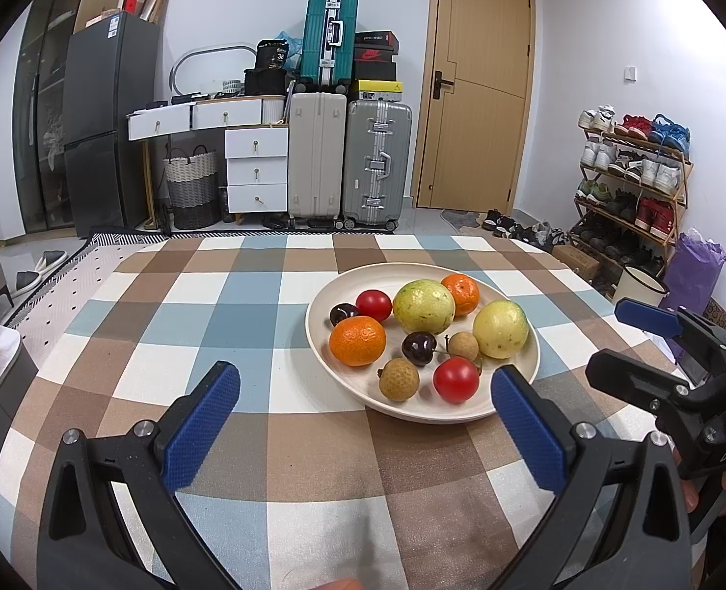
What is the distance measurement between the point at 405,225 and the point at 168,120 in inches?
70.48

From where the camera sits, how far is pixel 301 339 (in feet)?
0.952

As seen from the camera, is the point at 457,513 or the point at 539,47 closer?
the point at 457,513

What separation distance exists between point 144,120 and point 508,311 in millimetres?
2159

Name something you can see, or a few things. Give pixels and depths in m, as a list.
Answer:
- checked tablecloth [226, 313]: 0.311 m

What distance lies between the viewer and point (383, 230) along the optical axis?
6.331ft

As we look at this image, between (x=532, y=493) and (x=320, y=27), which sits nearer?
(x=532, y=493)

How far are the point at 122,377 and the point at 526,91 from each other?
303.8 cm

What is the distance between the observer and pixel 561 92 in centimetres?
166.3

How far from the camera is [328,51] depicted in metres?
1.326

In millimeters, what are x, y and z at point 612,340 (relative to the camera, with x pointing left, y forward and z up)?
(-343, 307, -69)

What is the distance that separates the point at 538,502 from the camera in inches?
5.91

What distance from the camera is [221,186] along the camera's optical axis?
178.4 centimetres

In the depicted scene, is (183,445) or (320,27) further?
(320,27)

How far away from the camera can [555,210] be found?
204.8cm

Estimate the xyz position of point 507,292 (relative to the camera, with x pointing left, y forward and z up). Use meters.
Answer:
(-0.207, 0.399, 0.002)

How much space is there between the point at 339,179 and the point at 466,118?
129.2 centimetres

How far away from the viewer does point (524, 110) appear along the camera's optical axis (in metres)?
2.032
